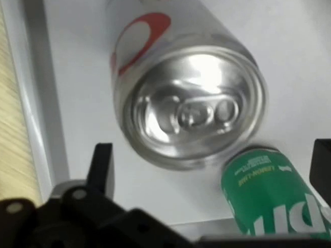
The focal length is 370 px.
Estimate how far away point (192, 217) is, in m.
0.324
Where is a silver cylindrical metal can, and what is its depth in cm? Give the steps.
Location: (188, 72)
Opposite edges: (119, 127), (223, 26)
Span in pixels = √((223 − 119)² + (127 − 26)²) = 145 px
Real span ≈ 5.7 cm
Distance = focal length × real span / span in pixels = 370 × 5.7 / 145 = 14.5 cm
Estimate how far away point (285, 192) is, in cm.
24.5
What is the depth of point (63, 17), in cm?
21.4
